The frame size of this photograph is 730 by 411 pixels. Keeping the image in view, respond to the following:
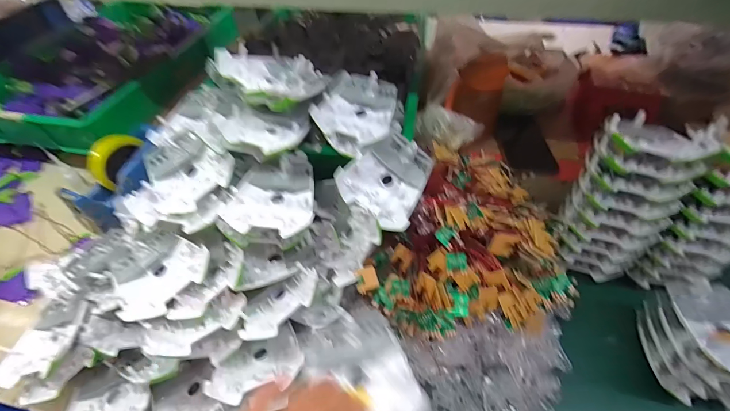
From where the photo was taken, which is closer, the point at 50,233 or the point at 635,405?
the point at 635,405

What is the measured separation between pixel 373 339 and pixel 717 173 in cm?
42.4

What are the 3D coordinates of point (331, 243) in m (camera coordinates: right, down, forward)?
(-0.042, 0.049, 0.412)

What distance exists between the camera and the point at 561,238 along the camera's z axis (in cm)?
46.0

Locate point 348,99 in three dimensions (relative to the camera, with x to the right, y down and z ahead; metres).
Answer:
(-0.023, -0.146, 0.447)

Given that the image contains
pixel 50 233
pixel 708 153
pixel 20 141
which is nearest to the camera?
pixel 708 153

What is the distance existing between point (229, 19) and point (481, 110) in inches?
27.70

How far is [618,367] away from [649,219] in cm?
18.9

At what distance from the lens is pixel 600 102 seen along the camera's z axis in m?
0.541

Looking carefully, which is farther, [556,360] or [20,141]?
[20,141]

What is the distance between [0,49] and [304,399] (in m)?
0.995

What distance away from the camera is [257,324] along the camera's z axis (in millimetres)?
365

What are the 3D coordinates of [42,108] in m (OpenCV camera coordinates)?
(-0.645, -0.194, 0.647)

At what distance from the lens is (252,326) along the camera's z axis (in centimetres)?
36.5

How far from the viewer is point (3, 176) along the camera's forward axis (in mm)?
648

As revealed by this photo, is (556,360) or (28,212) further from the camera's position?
(28,212)

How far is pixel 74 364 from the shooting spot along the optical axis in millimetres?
402

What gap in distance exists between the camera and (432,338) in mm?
388

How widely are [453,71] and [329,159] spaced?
247 millimetres

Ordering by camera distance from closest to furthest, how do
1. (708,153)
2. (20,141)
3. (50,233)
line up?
1. (708,153)
2. (50,233)
3. (20,141)

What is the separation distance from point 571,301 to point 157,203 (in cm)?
53.1

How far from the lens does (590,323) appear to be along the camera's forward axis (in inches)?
17.63

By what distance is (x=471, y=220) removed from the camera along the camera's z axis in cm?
40.2
